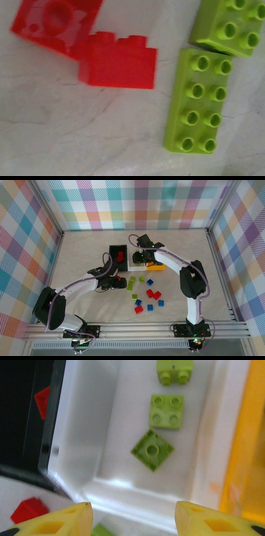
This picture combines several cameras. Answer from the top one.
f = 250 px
Prompt: How wide is the long green brick located at (x=196, y=101) from the gripper's point of view (metres)? Reply in plain English.
Response: It's about 0.032 meters across.

Prompt: The long green brick located at (x=196, y=101) length (metres)? Reply in plain English.
Response: Approximately 0.061 meters.

Prompt: How far off is the long green brick located at (x=196, y=101) from whoever took this picture (metres)? Reply in plain English.
Response: Looks like 0.150 meters.

